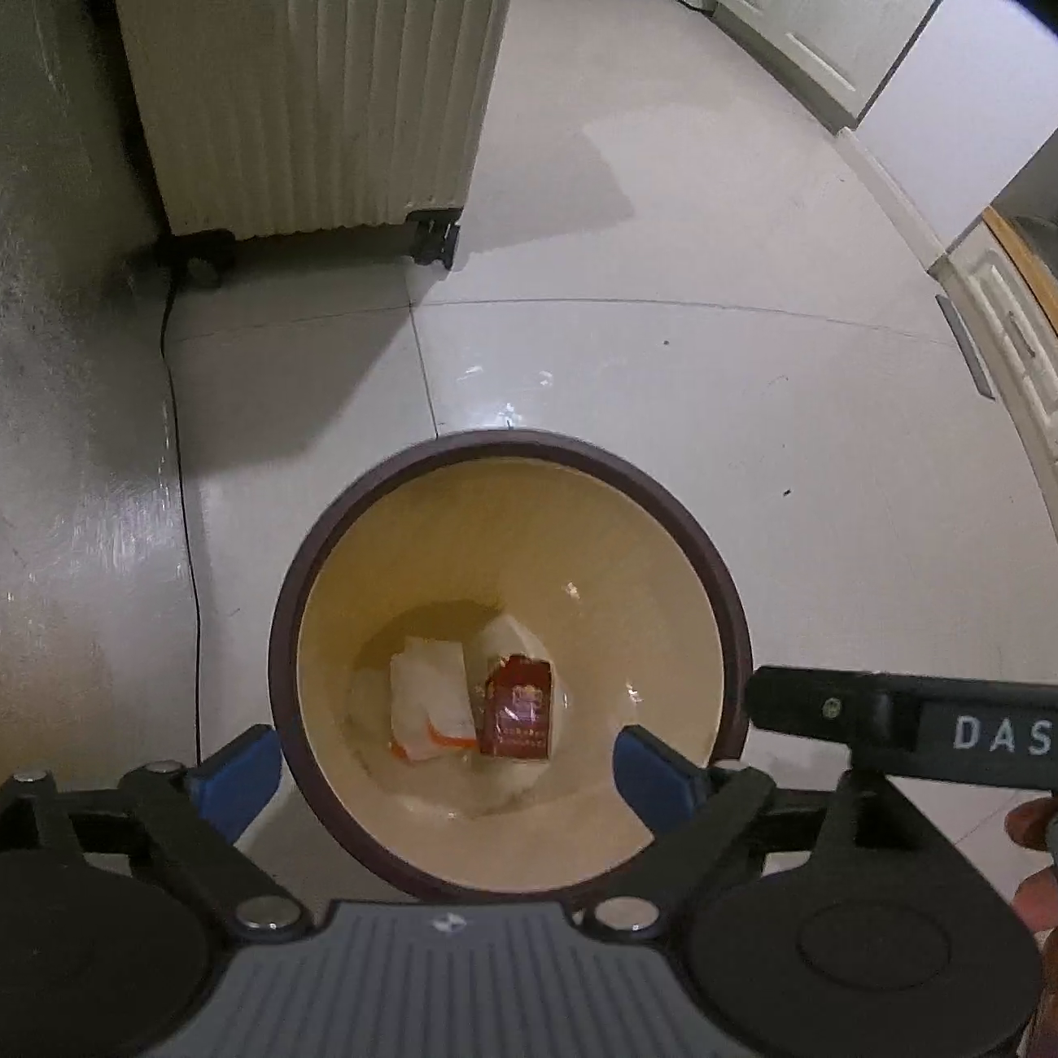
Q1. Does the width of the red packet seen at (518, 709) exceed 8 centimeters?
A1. no

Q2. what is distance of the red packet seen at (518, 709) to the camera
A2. It's roughly 50.6 centimeters from the lens.

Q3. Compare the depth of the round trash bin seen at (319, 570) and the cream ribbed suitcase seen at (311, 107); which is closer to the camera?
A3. That would be the round trash bin.

